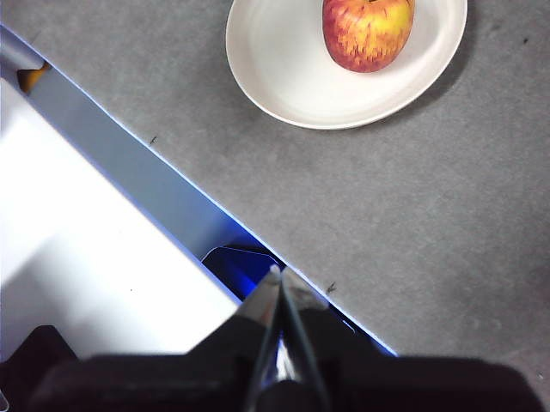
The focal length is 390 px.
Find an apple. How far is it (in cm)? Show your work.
Location: (365, 32)
Opposite edges: (324, 36), (408, 36)
Size in the image = 408 - 324 = 84 px
True size: about 6.3 cm
Depth = focal length * true size / size in the image = 390 * 6.3 / 84 = 29.2 cm
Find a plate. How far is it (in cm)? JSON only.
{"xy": [284, 68], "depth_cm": 35.5}
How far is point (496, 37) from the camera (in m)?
0.31
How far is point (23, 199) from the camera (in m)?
0.41
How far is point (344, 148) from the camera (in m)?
0.33
